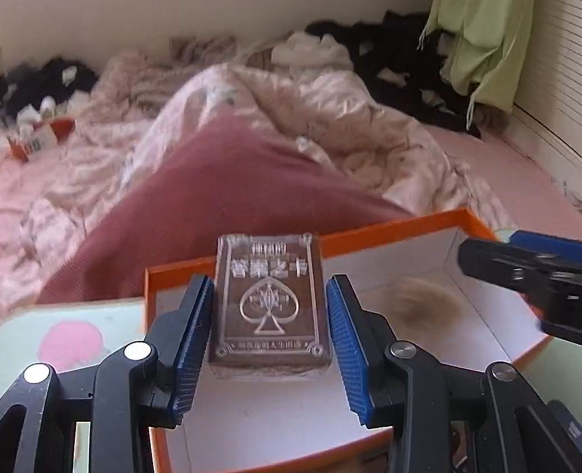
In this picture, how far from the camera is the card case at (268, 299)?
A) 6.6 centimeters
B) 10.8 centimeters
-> B
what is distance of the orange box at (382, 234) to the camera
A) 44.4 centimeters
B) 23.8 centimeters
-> B
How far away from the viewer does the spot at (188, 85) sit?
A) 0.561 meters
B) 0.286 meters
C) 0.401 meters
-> A
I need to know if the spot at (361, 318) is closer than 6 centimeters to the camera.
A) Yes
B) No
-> B
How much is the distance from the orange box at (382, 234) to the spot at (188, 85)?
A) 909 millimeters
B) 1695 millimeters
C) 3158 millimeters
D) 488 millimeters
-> D
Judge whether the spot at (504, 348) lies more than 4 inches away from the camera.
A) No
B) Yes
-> B
